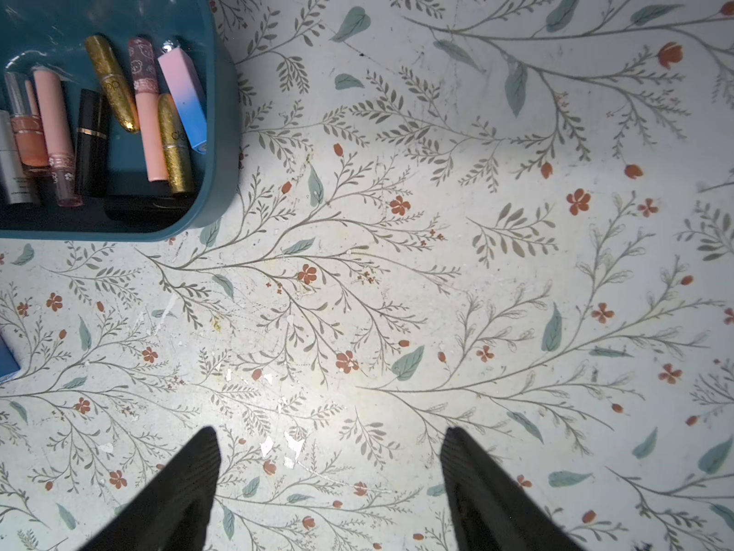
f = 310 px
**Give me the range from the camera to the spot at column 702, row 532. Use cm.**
The z-distance from the camera to the spot at column 702, row 532 is 26.6 cm.

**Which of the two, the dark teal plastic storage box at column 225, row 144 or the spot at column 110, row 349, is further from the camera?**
In this photo, of the dark teal plastic storage box at column 225, row 144 and the spot at column 110, row 349, the more distant one is the spot at column 110, row 349.

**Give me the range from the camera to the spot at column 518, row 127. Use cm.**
The z-distance from the camera to the spot at column 518, row 127 is 24.1 cm.

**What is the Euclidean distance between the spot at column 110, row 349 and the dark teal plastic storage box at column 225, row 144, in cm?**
The Euclidean distance from the spot at column 110, row 349 to the dark teal plastic storage box at column 225, row 144 measures 21.2 cm.

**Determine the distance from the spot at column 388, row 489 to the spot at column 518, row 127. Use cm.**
The estimated distance from the spot at column 518, row 127 to the spot at column 388, row 489 is 28.9 cm.

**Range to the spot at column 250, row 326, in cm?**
Along the camera's viewing axis, the spot at column 250, row 326 is 25.9 cm out.

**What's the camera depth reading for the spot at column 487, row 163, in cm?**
The scene depth at the spot at column 487, row 163 is 24.3 cm.

